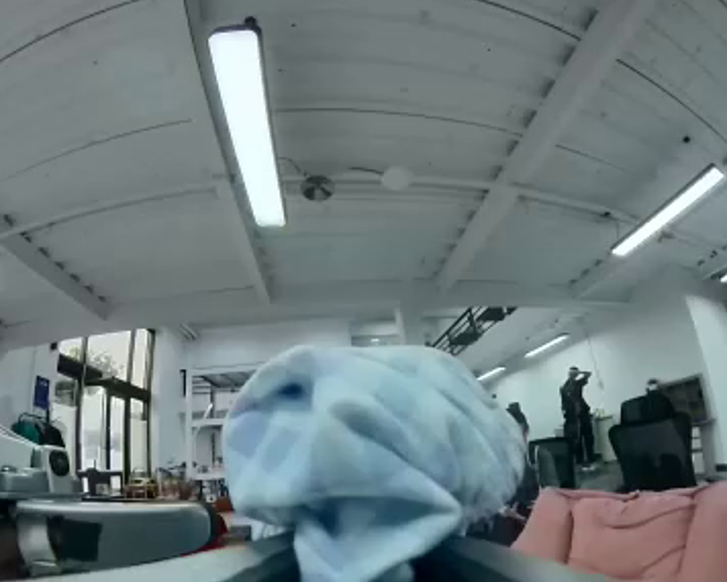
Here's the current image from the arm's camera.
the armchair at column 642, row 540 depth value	44.4 cm
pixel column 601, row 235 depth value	304.3 cm
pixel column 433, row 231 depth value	297.5 cm
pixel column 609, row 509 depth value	58.8 cm
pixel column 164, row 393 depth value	447.3 cm
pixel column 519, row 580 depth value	4.6 cm
